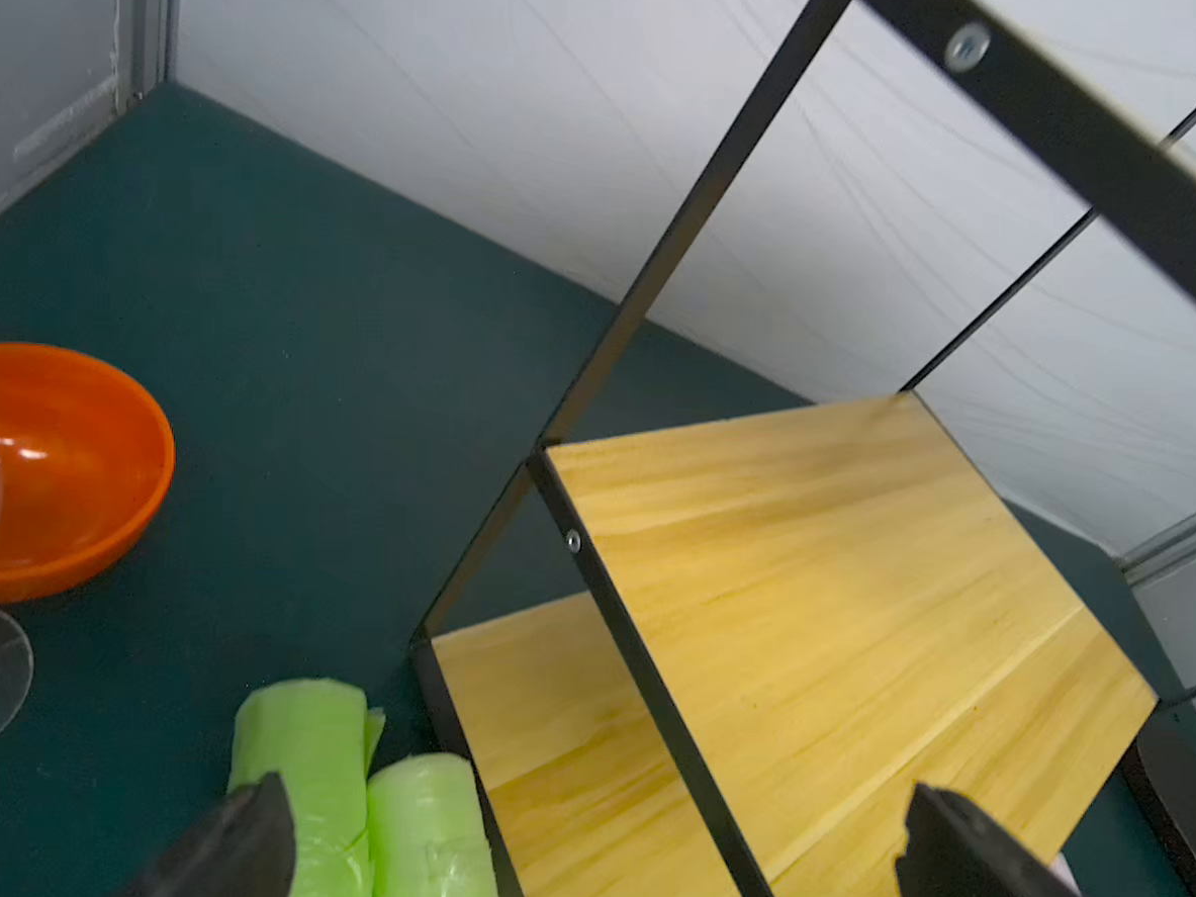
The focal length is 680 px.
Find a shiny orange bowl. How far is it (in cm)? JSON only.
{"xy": [81, 427], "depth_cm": 31.7}
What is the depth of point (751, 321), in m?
0.698
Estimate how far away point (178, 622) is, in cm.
31.8
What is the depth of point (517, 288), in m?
0.602
